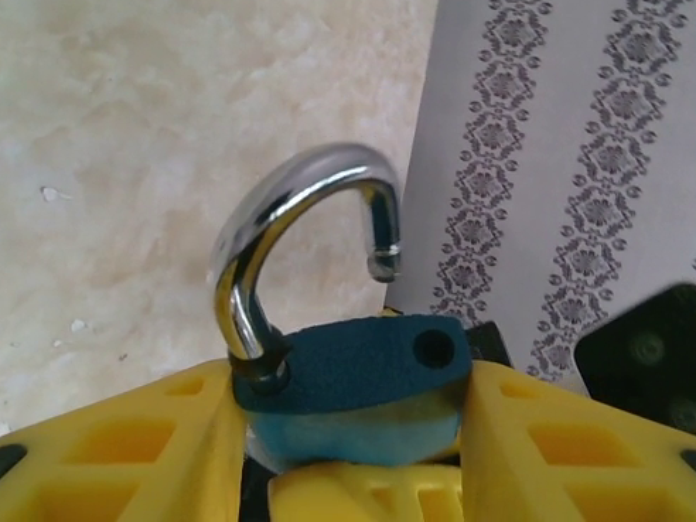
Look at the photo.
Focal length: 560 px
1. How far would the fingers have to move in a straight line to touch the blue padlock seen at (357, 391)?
0.4 inches.
